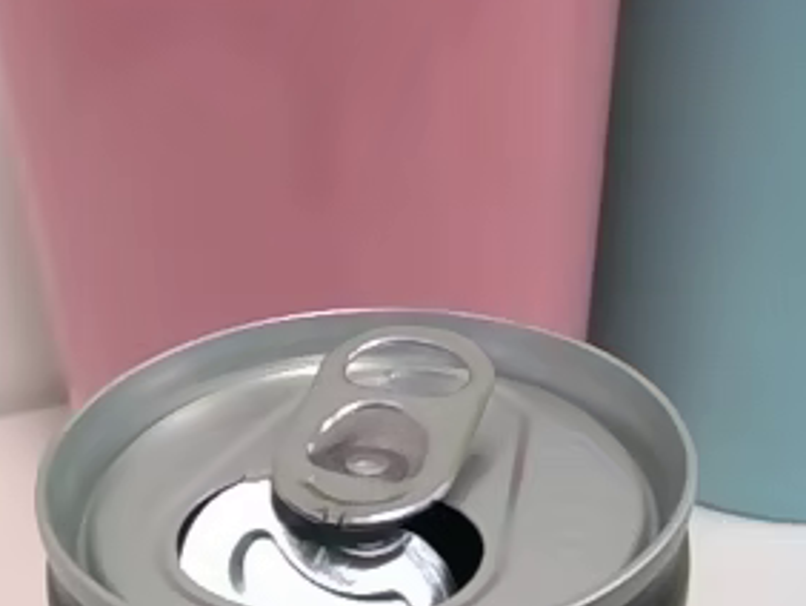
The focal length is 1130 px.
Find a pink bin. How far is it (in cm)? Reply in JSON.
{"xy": [215, 32], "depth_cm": 21.7}
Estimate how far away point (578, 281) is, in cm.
29.8
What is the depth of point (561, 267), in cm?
28.3
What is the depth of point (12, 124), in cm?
26.4
